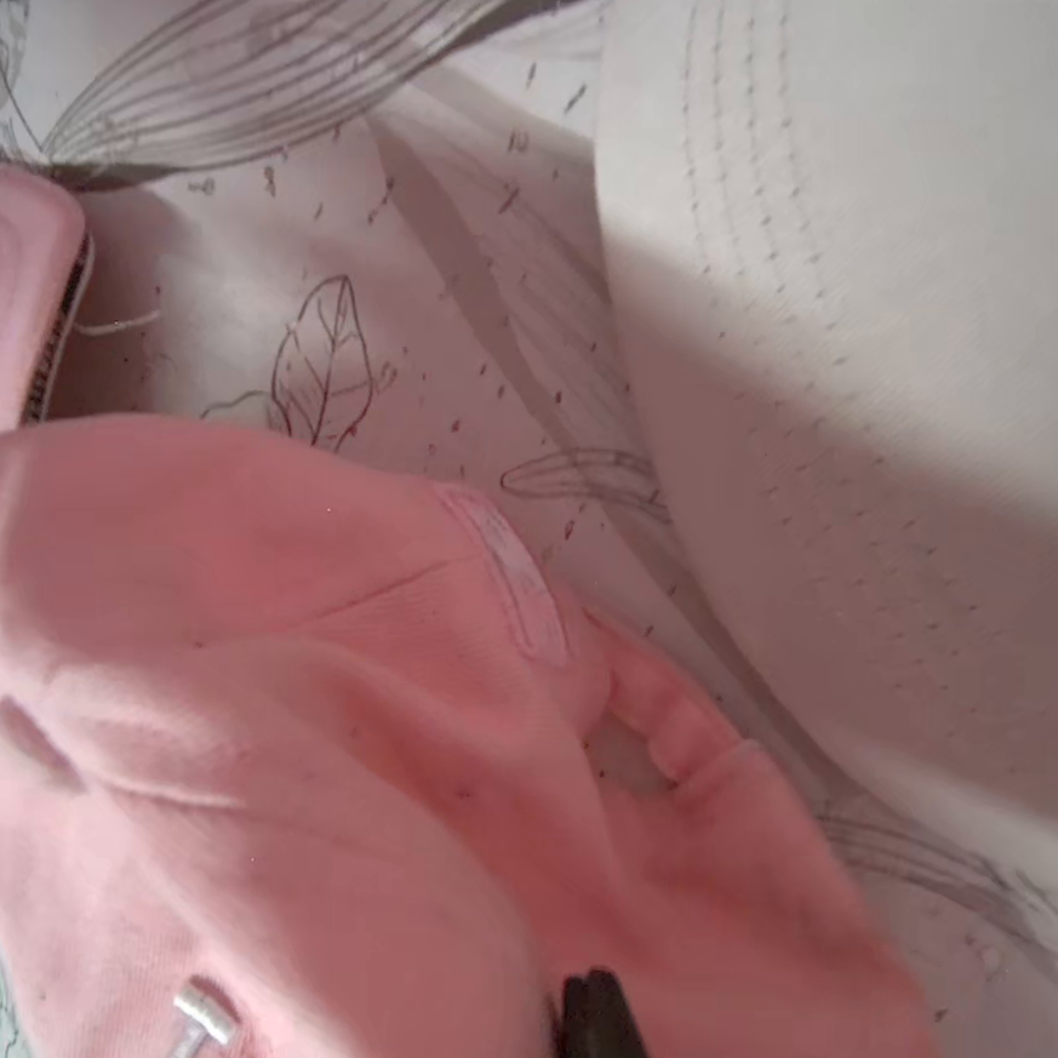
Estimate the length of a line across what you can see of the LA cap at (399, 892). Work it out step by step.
Real size ≈ 14.5 cm
Endpoints: (18, 1011), (781, 775)
Apparent size = sqrt((781 - 18)^2 + (1011 - 775)^2) = 799 px
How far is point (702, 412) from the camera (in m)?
0.13
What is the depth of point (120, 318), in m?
0.22
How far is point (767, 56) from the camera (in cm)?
11.7
